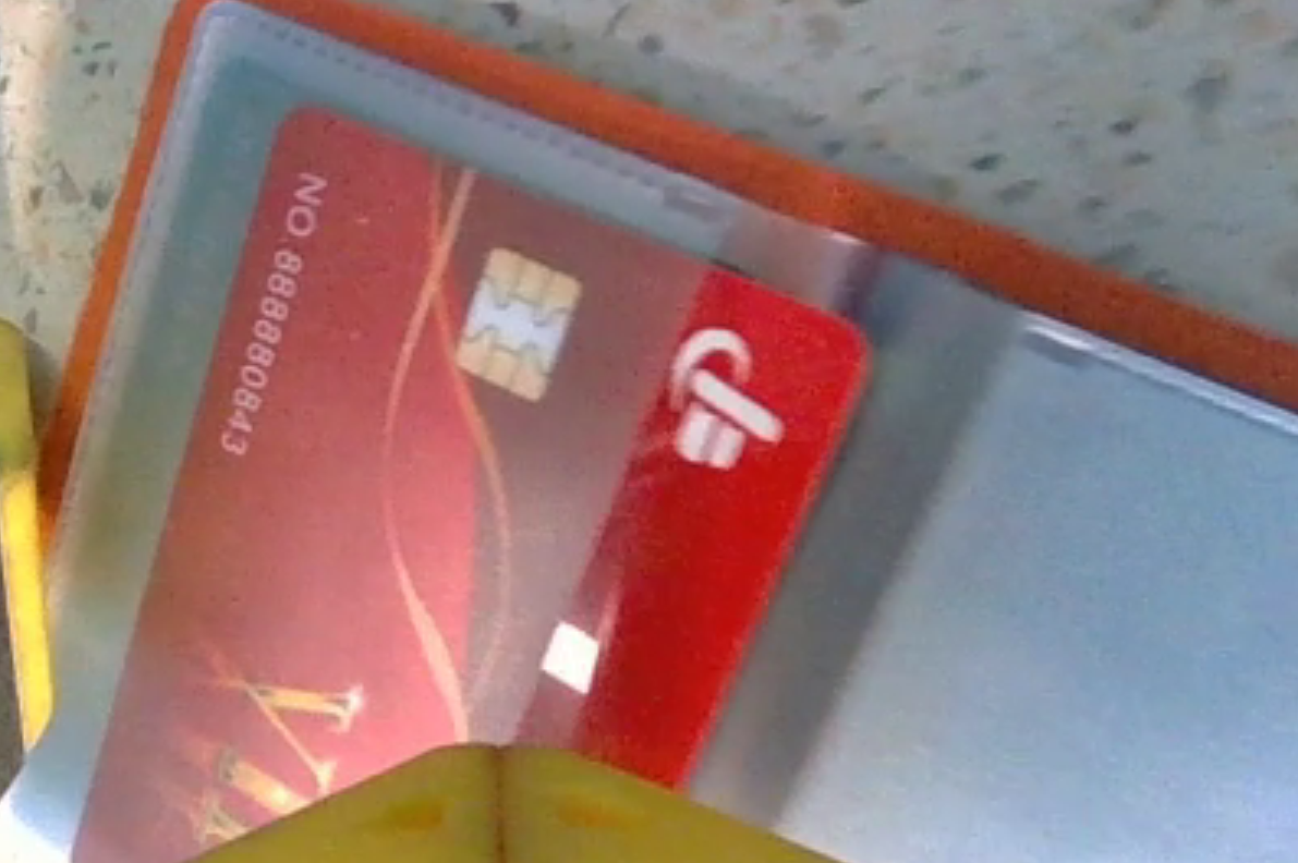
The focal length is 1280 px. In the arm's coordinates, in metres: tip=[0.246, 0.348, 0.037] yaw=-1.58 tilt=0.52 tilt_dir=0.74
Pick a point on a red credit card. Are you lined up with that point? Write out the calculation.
Red credit card: pixel (498, 420)
Spot straight below the gripper: (579, 728)
Offset right in the picture: about -0.007 m
Offset up in the picture: about 0.027 m
Picture right, in the arm's axes = (cos(yaw), sin(yaw)) = (cos(-1.58), sin(-1.58)) = (-0.009, -1.000)
Picture up, in the arm's axes = (-sin(yaw), cos(yaw)) = (1.000, -0.009)
Move = offset right * picture right + offset up * picture up = -0.007 * (-0.009, -1.000) + 0.027 * (1.000, -0.009) = (0.027, 0.007) m
Goal = tip + move = (0.246, 0.348) + (0.027, 0.007) = (0.273, 0.355) m
Distance to move = sqrt(0.027^2 + 0.007^2) = 0.028 m
Lined up (within 0.02 m)? 0.028 >= 0.02, so no
